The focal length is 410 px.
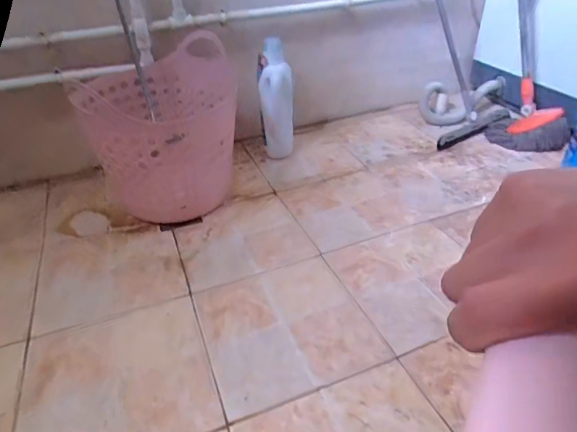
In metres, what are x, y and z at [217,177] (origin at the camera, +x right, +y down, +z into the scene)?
(-0.183, -0.097, 1.047)

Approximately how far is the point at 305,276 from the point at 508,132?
2.834 feet

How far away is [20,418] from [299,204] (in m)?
0.72

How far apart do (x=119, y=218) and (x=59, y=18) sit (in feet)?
1.62

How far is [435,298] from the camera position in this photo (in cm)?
79.2

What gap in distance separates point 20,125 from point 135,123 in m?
0.54

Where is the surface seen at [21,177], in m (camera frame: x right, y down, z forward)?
(-0.796, -0.113, 1.219)

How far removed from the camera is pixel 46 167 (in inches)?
48.26

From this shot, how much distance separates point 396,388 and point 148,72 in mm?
974

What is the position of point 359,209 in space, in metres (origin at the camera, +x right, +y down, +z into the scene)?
(0.185, -0.016, 1.058)

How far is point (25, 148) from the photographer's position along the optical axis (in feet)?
3.88

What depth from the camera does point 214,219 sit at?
1046 millimetres

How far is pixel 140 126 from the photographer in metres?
0.83

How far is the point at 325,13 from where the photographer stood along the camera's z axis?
114.8 cm

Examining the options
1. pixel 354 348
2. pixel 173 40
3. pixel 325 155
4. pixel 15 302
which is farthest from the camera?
pixel 325 155

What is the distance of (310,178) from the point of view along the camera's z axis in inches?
47.07

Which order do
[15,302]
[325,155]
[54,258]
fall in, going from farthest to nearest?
[325,155]
[54,258]
[15,302]

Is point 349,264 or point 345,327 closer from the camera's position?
point 345,327

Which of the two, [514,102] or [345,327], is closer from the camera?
[345,327]

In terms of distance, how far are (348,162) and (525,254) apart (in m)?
1.12

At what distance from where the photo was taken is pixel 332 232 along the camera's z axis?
0.98m

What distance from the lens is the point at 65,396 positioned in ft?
2.04
